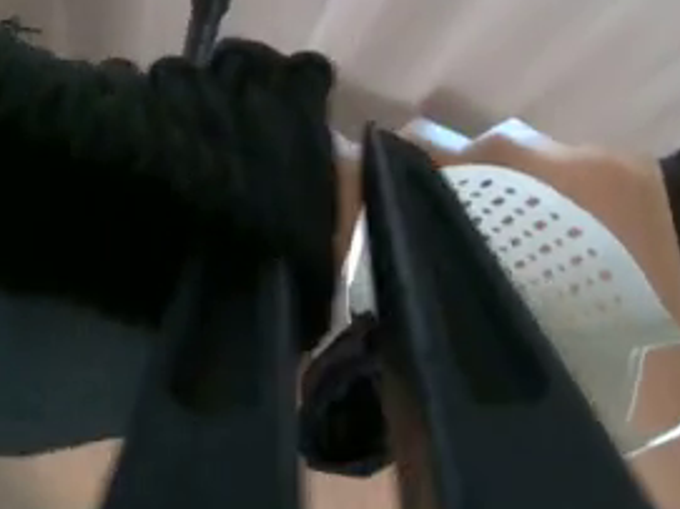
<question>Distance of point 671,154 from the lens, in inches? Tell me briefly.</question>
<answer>58.1 inches.</answer>
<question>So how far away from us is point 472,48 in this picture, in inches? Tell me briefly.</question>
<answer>Depth: 42.4 inches.</answer>
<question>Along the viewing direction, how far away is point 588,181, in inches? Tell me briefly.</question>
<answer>It's roughly 56.4 inches from the lens.</answer>
